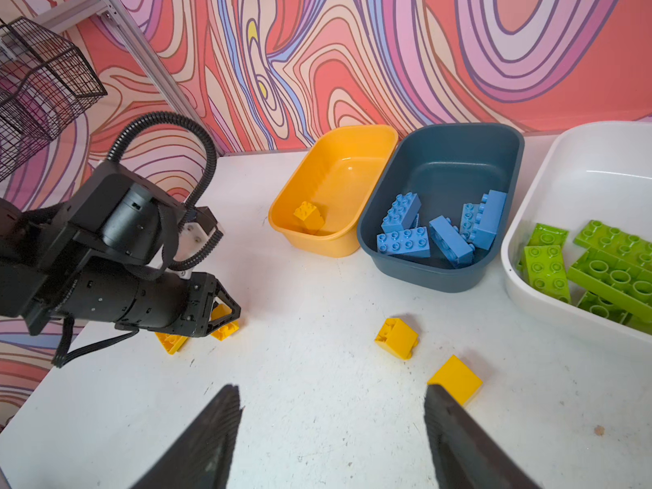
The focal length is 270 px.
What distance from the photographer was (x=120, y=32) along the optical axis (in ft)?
2.016

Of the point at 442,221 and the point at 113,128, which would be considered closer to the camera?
the point at 442,221

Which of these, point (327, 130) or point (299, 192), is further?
point (327, 130)

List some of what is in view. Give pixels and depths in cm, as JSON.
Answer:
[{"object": "loose yellow brick", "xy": [456, 379], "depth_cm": 25.5}, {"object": "yellow-orange plastic tub", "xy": [335, 247], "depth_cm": 39.7}]

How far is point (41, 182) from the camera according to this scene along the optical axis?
1.770ft

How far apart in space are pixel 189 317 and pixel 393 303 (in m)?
0.243

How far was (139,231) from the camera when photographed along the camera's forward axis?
0.225m

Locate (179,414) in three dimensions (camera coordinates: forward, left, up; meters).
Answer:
(0.374, 0.198, -0.216)

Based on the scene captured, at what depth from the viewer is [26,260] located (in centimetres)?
20.1

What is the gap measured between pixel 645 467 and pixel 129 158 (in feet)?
3.013

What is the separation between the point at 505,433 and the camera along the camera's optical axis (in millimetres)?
246

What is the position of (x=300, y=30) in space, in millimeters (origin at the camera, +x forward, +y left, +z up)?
(499, 47, 366)

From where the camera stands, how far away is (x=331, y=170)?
1.825 ft

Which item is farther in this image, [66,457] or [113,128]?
[113,128]

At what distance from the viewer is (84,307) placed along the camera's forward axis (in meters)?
0.224

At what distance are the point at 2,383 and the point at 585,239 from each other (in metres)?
0.959

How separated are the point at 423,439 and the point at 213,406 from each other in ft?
0.852

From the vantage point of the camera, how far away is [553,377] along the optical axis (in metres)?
0.256
